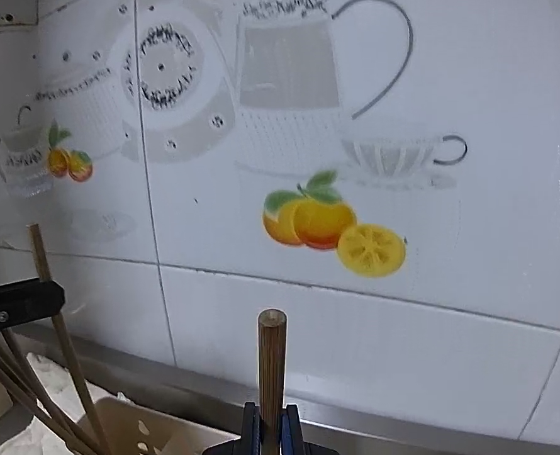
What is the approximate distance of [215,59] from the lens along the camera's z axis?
0.250 metres

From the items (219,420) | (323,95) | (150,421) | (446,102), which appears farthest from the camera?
(219,420)

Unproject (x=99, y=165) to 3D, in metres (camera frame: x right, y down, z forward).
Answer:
(-0.155, -0.061, 0.312)

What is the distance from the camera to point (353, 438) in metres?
0.275

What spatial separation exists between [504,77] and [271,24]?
145 millimetres

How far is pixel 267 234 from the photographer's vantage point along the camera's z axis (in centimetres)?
27.8

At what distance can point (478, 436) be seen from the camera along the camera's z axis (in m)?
0.255

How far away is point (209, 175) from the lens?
27.9cm

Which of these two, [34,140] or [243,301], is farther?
[34,140]

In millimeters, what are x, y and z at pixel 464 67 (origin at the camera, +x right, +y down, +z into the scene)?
(107, -101, 199)

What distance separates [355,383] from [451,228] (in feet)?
0.483

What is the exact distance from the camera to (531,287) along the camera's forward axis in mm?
219

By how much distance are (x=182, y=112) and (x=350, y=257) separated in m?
0.158

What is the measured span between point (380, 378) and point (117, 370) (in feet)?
0.845

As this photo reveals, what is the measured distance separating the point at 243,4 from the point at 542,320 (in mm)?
292

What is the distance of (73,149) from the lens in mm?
316

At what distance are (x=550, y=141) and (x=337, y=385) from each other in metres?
0.245

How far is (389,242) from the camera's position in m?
0.249

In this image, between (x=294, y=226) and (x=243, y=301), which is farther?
(x=243, y=301)

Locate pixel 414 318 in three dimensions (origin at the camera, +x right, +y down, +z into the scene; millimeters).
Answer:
(95, 60, 256)

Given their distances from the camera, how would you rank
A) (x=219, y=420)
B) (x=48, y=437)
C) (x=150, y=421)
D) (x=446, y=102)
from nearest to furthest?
(x=446, y=102) → (x=150, y=421) → (x=219, y=420) → (x=48, y=437)

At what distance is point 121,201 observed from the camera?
0.315 m
